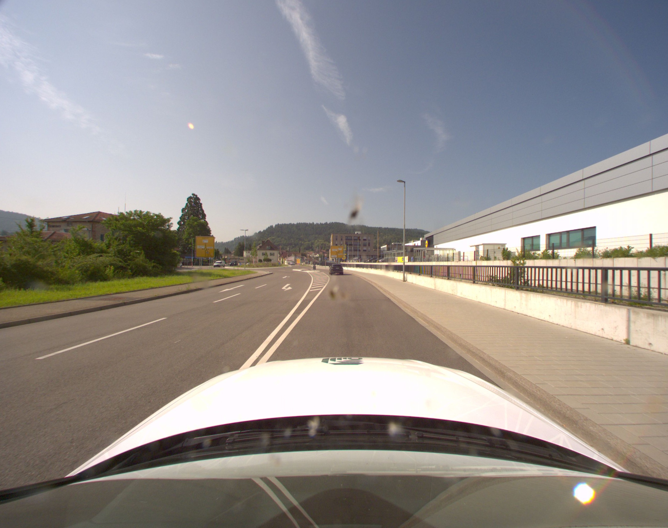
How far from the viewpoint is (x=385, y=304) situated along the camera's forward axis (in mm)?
9354

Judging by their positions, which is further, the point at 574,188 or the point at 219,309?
the point at 574,188

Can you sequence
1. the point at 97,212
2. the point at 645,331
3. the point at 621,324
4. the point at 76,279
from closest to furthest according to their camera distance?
the point at 645,331, the point at 621,324, the point at 76,279, the point at 97,212

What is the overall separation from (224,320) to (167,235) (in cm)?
2626

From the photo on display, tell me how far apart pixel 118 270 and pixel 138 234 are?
569 centimetres

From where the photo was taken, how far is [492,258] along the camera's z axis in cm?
2429

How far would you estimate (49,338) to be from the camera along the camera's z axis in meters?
5.43

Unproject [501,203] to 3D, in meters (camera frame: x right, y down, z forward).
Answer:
(18.95, -6.84, 29.10)

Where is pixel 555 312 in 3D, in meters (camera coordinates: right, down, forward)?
(5.02, 1.14, 5.79)

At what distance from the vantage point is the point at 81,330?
613 centimetres

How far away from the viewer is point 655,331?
394cm

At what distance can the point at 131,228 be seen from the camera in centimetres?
2308

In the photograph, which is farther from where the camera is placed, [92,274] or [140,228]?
[140,228]

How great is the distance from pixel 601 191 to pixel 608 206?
1.17m

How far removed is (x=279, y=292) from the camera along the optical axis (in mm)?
13956

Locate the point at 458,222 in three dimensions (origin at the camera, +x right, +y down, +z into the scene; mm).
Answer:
(19741, -6601, 41261)

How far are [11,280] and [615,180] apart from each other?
33885 mm

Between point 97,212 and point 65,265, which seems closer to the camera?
point 65,265

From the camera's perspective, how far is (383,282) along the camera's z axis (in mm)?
18788

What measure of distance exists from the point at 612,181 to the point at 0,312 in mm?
30697

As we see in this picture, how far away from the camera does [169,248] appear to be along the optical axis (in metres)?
28.2

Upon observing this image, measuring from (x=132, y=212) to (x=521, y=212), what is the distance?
131 feet

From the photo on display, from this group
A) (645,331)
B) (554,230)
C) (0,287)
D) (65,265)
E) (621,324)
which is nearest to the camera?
(645,331)
